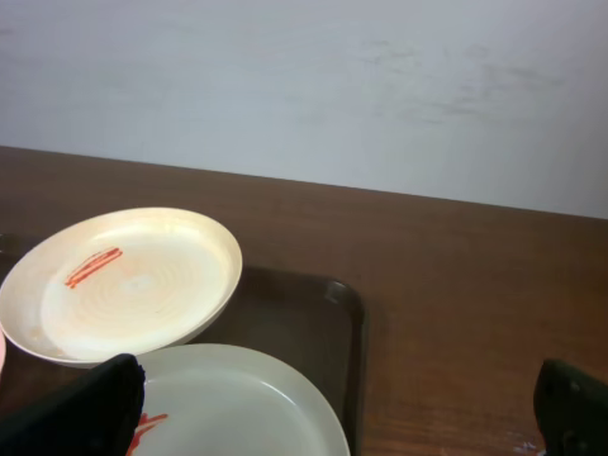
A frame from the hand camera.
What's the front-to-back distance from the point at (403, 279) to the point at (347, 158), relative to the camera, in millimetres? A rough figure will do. About 182 millimeters
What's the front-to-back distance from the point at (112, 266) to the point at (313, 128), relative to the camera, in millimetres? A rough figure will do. About 203 millimeters
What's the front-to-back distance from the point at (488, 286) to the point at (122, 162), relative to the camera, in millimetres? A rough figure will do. About 239 millimeters
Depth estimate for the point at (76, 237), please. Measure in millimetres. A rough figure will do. About 400 millimeters
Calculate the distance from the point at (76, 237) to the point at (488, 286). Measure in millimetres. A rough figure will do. About 409 millimeters
